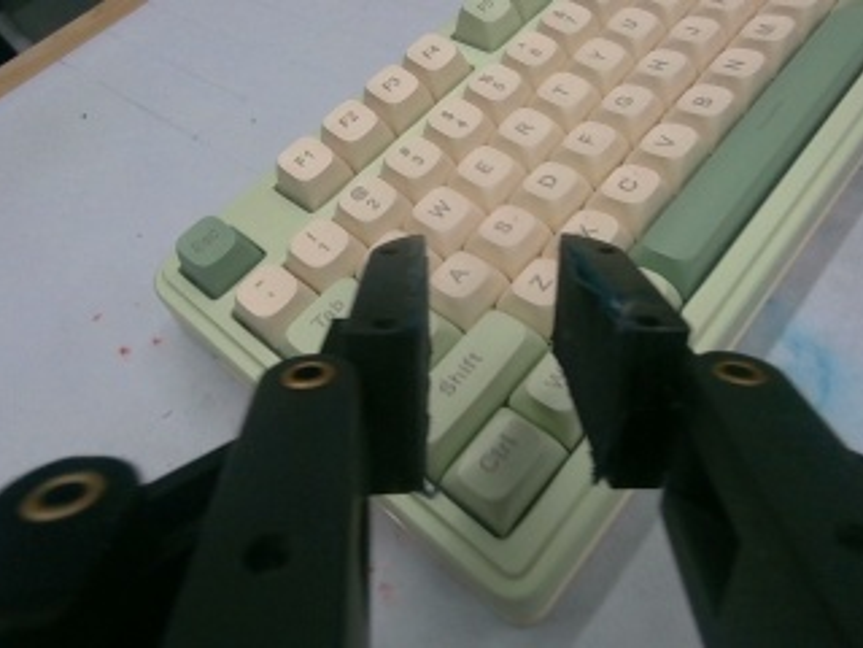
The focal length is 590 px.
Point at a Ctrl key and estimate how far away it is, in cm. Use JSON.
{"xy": [217, 252], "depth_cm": 16.0}
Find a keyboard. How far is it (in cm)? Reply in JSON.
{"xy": [656, 128], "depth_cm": 16.3}
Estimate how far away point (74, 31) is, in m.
0.375
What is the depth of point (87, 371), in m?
0.197
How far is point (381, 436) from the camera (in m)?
0.084
